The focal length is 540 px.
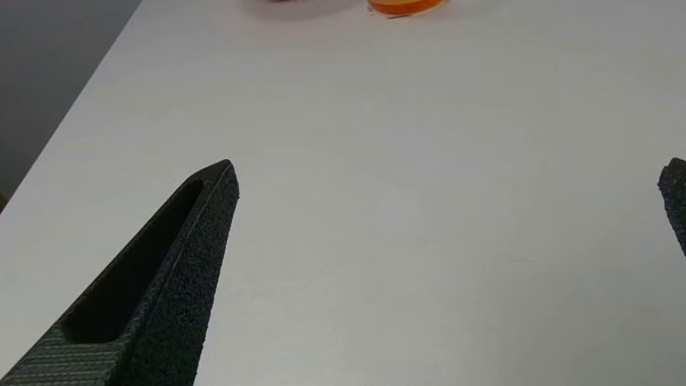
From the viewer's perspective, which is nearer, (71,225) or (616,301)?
(616,301)

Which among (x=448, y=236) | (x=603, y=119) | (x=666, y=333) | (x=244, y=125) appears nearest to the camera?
(x=666, y=333)

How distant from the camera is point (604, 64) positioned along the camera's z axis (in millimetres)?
340

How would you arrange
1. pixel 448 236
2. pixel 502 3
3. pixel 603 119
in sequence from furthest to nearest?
pixel 502 3, pixel 603 119, pixel 448 236

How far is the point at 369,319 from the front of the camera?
0.254 metres

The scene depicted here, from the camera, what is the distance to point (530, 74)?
1.150 feet

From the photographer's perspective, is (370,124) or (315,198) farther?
(370,124)

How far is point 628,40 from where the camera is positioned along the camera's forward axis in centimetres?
35.1

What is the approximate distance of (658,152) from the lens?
277 millimetres

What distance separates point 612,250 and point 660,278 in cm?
2.5

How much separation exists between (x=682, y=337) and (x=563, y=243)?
0.067 m

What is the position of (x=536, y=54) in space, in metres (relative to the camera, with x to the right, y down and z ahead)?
(0.137, -0.098, 0.365)

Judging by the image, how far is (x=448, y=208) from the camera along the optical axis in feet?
0.948

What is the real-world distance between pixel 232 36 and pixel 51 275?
0.829 ft

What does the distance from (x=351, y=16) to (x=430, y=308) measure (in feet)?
0.988

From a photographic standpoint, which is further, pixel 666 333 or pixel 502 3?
pixel 502 3

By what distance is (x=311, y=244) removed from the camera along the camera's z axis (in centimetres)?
29.6

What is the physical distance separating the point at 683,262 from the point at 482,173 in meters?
0.112

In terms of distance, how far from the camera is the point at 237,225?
32.1 centimetres

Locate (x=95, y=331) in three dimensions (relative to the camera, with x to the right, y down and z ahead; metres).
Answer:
(-0.034, 0.019, 0.080)

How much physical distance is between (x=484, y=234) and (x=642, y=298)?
80 mm

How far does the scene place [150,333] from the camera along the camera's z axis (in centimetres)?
8.3

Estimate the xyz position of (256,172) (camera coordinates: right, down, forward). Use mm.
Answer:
(-53, -13, 350)
